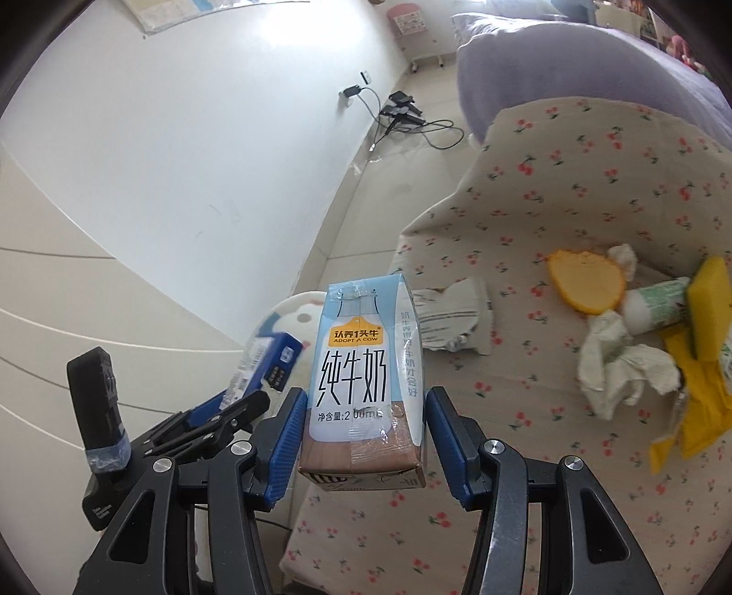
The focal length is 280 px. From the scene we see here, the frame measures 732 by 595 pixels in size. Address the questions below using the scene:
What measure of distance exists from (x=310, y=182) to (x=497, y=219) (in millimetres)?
725

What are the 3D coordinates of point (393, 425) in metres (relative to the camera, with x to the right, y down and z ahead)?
(0.009, 0.039, 0.102)

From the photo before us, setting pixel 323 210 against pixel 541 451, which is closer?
pixel 541 451

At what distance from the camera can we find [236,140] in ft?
1.79

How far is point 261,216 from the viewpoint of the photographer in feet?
2.13

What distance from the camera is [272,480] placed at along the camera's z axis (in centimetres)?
7.0

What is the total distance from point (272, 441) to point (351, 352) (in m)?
0.06

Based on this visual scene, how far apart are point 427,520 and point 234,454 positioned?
0.588 feet

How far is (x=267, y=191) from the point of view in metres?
0.66

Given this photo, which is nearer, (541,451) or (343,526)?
(541,451)

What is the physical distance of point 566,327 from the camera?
0.654ft

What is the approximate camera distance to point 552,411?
0.18 meters

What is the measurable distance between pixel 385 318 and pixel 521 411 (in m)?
0.14

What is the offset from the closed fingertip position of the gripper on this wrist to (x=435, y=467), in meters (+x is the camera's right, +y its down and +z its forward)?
(0.052, 0.079, 0.068)

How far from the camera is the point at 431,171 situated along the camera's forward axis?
0.90 meters

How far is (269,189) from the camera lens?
666 mm

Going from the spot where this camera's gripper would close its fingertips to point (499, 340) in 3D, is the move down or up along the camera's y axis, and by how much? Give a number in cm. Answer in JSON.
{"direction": "up", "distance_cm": 2.1}

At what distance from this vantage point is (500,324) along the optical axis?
0.751 feet

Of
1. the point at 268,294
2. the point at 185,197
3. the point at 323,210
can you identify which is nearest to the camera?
the point at 185,197

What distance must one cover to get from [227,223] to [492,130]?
1.887ft

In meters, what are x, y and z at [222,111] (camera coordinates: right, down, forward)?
(-0.364, -0.525, 0.487)

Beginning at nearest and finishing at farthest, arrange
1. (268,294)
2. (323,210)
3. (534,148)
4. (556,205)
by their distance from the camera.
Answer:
1. (534,148)
2. (556,205)
3. (268,294)
4. (323,210)

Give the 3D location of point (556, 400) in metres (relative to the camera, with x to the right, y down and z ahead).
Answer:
(0.147, 0.061, 0.179)

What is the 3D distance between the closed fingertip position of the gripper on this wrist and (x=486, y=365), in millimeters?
132

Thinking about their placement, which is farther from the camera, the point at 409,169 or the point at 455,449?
the point at 409,169

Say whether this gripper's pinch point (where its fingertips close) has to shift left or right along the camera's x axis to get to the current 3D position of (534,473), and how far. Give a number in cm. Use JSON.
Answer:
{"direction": "right", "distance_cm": 5.0}

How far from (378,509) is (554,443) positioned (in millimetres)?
151
